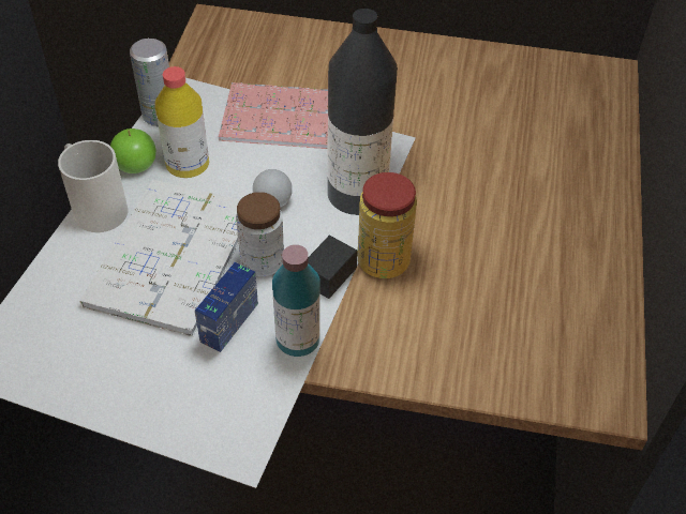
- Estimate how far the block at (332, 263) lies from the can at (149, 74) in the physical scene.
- Around 0.41 m.
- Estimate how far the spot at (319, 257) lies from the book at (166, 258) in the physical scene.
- Around 0.21 m.
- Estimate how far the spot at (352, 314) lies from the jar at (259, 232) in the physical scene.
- Around 0.16 m.
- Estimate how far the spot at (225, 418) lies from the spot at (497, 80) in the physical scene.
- Around 0.75 m.
